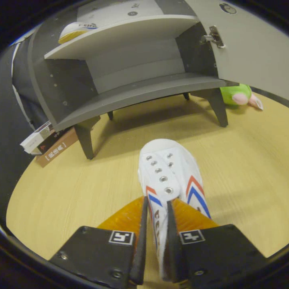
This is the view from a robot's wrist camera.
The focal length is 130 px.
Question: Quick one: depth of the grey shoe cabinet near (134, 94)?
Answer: Looks like 23.3 centimetres.

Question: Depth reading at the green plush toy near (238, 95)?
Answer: 30.0 centimetres or so.

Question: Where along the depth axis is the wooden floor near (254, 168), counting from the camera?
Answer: The depth is 17.6 centimetres.

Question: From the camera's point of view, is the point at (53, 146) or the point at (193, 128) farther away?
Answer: I think the point at (53, 146).

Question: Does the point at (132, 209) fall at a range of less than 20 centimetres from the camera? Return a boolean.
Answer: True

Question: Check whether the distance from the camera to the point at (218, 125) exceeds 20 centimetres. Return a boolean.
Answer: True

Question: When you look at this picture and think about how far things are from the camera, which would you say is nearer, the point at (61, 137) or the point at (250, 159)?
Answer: The point at (250, 159) is nearer the lens.

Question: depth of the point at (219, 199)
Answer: Close to 16.0 centimetres.

